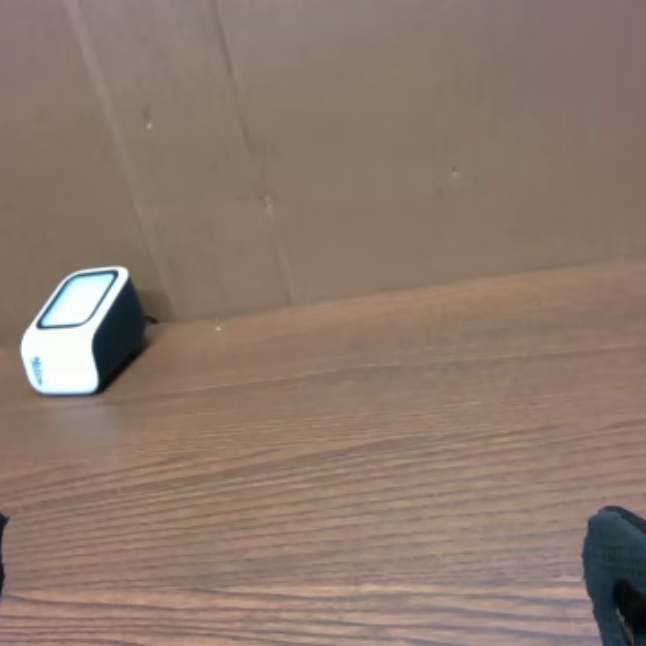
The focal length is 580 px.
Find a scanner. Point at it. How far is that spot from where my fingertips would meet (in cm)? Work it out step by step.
Where the fingertips would meet: pixel (305, 534), depth ≈ 9.5 cm
Scanner: pixel (83, 331), depth ≈ 55.5 cm
Ahead = object depth − fingertip depth = 55.5 − 9.5 = 46.0 cm
Right of the fingertips ≈ -21.3 cm
Down from the fingertips ≈ -2.5 cm
Distance = √(ahead² + right² + down²) = √(46.0² + (-21.3)² + (-2.5)²) = 50.8 cm
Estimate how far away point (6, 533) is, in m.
0.406
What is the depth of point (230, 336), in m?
0.619
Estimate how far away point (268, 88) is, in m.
0.559
